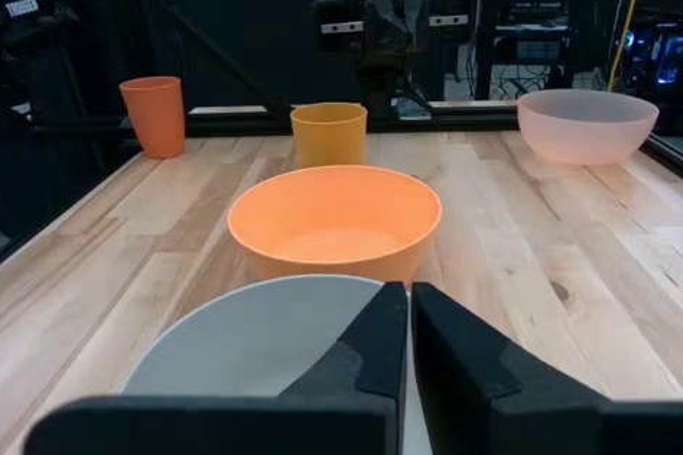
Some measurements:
1. If the robot picked up the orange bowl at (341, 220) and carried it over to the pink bowl at (585, 127), would it move up or down in the image?
Up
2. To land on the orange cup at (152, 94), should the orange bowl at (341, 220) move up or down on screen?
Up
3. Relative to the orange cup, tell me if the pink bowl at (585, 127) is right or left in the image.
Right
4. With fingers that open to 0.04m, is the orange cup too wide for the gripper to close around it? Answer yes or no.
Yes
